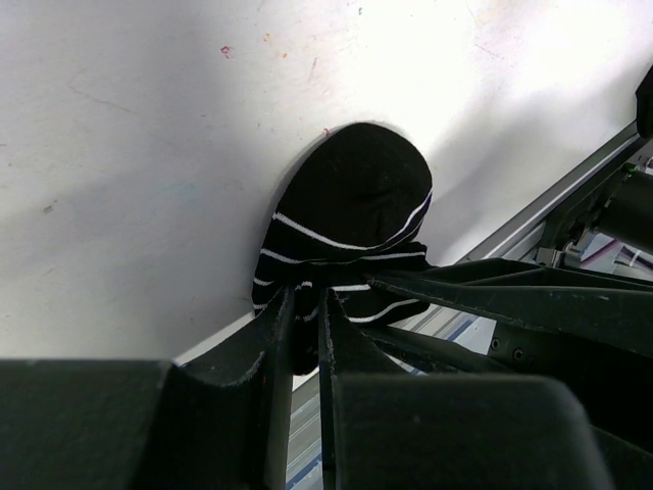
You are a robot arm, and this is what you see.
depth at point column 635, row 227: 34 centimetres
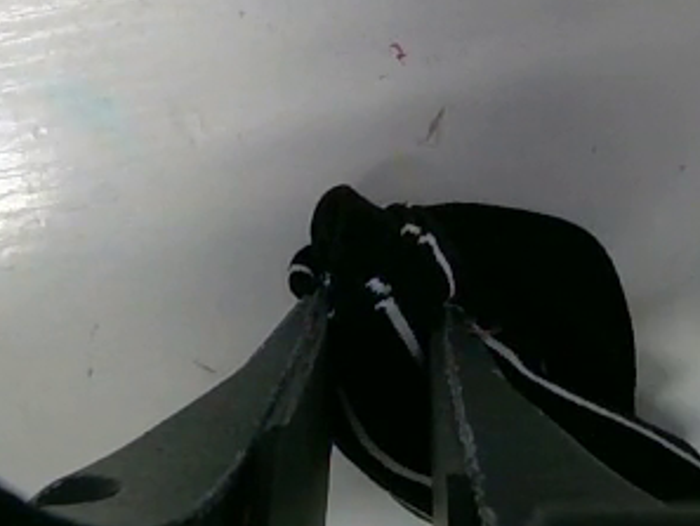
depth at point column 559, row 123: 16 centimetres
